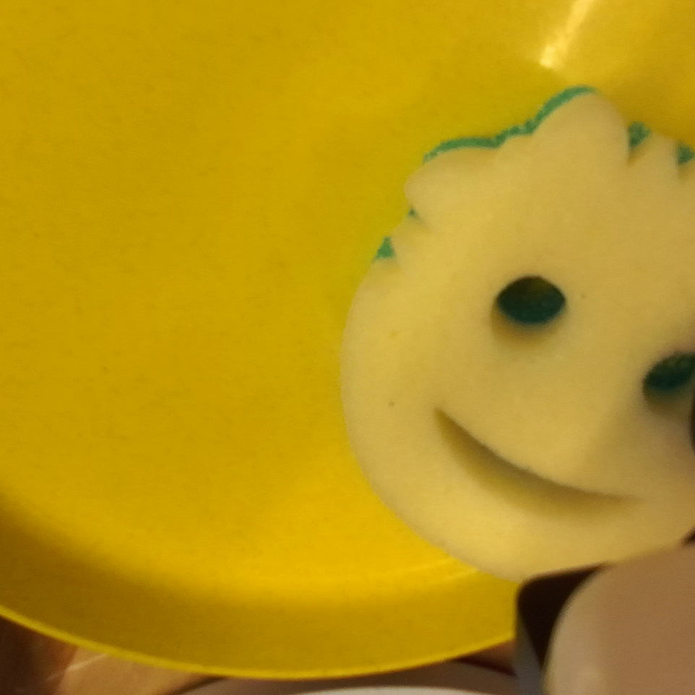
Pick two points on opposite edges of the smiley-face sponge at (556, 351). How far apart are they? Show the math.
Real span ≈ 9.7 cm
Endpoints: (455, 558), (663, 137)
Span in the image = √((663 - 455)² + (558 - 137)²) = 470 px
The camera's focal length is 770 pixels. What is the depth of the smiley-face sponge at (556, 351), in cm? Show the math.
Depth = focal length × real span / span in the image = 770 × 9.7 / 470 = 15.9 cm
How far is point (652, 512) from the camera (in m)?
0.17
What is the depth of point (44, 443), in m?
0.19
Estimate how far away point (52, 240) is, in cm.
16.7
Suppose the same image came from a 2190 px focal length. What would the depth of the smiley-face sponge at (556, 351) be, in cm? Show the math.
Depth = focal length × real span / span in the image = 2190 × 9.7 / 470 = 45.2 cm
